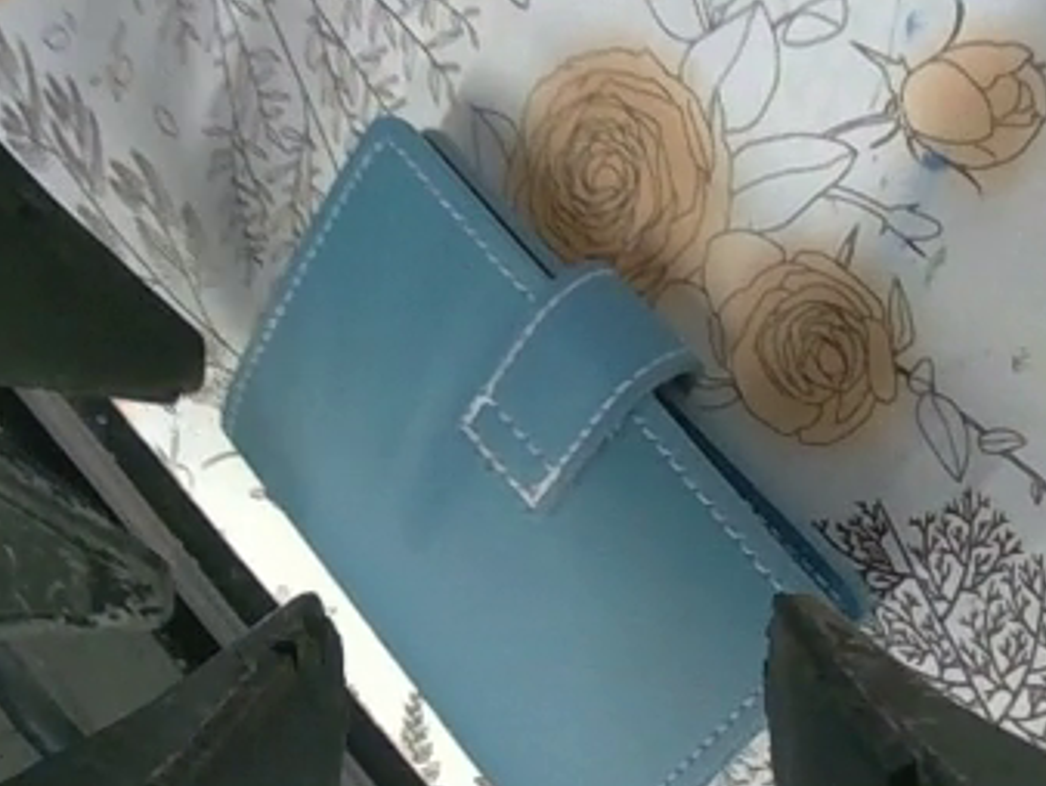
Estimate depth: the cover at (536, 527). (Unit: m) 0.195
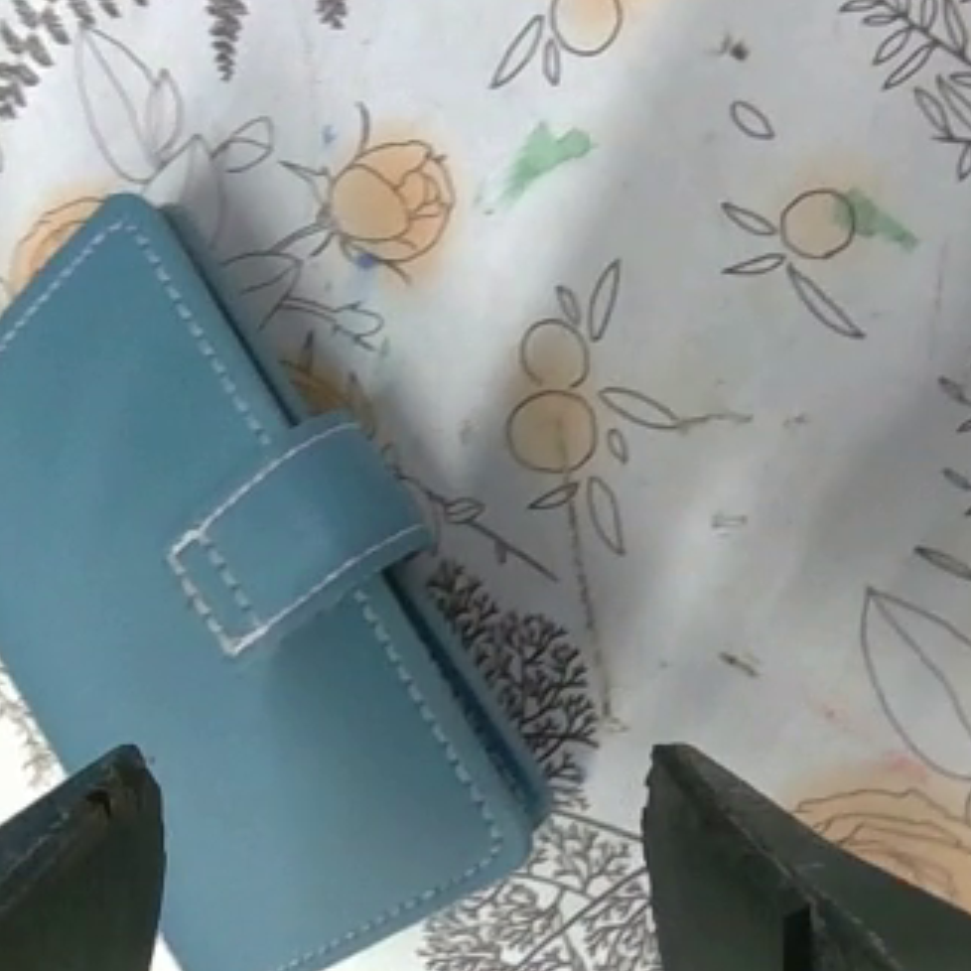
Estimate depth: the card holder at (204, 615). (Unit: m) 0.184
